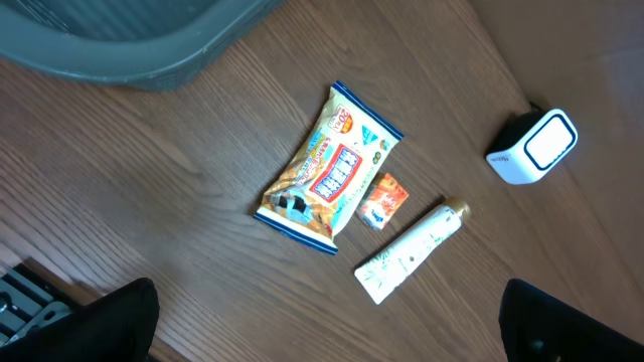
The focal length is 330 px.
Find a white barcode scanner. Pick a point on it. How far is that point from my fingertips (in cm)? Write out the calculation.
Where the fingertips would meet: pixel (320, 297), depth ≈ 9.5 cm
White barcode scanner: pixel (537, 139), depth ≈ 54.9 cm
Ahead = object depth - fingertip depth = 54.9 - 9.5 = 45.4 cm
Right of the fingertips ≈ 36.4 cm
Down from the fingertips ≈ -10.7 cm
Straight-line distance = √(ahead² + right² + down²) = √(45.4² + 36.4² + (-10.7)²) = 59.2 cm
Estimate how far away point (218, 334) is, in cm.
43.8
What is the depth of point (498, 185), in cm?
61.9
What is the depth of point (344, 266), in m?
0.503
